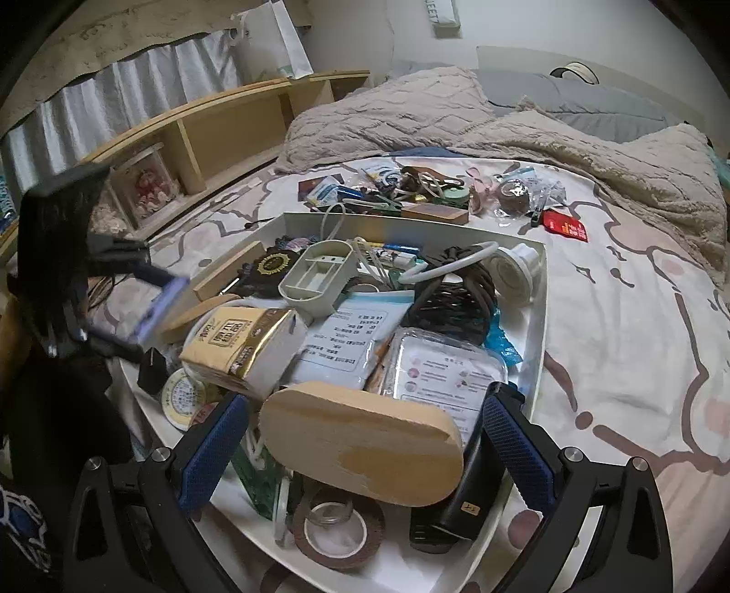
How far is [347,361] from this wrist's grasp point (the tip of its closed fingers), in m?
0.034

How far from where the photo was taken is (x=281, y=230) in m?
0.350

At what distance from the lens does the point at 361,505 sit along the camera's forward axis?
0.346 feet

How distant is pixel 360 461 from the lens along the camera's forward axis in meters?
0.094

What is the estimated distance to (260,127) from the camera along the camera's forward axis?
0.967 m

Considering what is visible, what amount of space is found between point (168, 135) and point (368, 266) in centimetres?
82.6

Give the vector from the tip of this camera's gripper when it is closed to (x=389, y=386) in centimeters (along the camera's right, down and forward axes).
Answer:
(1.0, 0.1, 1.4)

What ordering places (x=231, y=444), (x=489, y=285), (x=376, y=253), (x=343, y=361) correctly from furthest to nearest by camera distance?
1. (x=376, y=253)
2. (x=489, y=285)
3. (x=343, y=361)
4. (x=231, y=444)

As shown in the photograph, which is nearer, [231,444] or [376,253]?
[231,444]

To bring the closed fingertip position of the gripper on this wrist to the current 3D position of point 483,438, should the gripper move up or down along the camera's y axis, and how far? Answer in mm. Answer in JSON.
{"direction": "down", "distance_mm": 18}

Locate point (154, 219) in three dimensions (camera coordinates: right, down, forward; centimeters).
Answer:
(-62.0, -27.9, 61.6)

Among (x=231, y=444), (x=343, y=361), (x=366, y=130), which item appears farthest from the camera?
(x=366, y=130)

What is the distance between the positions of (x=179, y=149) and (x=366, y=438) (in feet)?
2.971

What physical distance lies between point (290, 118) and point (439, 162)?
982 mm

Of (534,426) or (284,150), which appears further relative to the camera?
(284,150)

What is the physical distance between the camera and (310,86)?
3.010ft

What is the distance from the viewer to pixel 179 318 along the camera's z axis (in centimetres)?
24.1

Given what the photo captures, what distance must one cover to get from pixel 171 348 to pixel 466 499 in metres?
0.276

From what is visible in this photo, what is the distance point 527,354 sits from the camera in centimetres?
17.1

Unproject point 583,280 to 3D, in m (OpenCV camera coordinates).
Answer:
(0.217, -0.034, 0.221)

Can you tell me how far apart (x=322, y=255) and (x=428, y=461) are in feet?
0.615

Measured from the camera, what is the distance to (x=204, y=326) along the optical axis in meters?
0.172

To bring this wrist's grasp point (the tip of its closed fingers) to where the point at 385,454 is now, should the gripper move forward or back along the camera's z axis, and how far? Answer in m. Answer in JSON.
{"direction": "back", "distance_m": 0.040}

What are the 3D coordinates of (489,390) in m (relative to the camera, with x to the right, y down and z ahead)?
(0.063, 0.039, 0.132)

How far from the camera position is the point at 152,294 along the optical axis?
32.6 cm

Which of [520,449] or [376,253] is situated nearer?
[520,449]

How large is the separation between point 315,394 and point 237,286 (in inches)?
8.62
